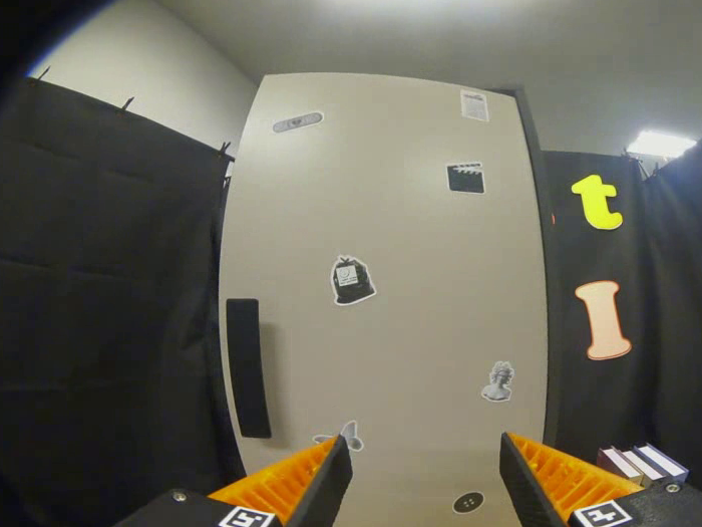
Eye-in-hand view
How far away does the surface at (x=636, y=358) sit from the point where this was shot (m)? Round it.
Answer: 0.74 m.
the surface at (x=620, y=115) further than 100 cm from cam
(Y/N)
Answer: Y.
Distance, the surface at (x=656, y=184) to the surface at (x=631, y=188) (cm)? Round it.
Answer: 12 cm.
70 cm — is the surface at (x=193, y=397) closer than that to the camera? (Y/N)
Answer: N.
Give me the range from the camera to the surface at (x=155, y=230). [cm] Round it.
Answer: 103 cm.
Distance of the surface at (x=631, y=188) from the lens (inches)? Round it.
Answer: 38 in.
